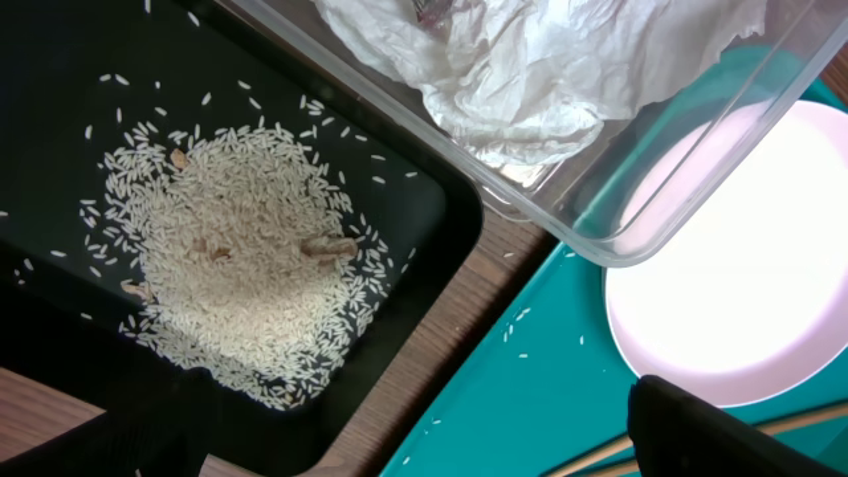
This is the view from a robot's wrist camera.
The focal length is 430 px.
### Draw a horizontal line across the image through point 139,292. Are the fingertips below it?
Yes

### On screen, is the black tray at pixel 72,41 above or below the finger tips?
Above

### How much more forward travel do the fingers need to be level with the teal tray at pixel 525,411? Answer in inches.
About 5.3 in

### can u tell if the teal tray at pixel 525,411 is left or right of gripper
Right

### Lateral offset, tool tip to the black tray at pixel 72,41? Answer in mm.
Left 163 mm

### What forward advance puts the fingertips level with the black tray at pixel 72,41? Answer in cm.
About 14.6 cm

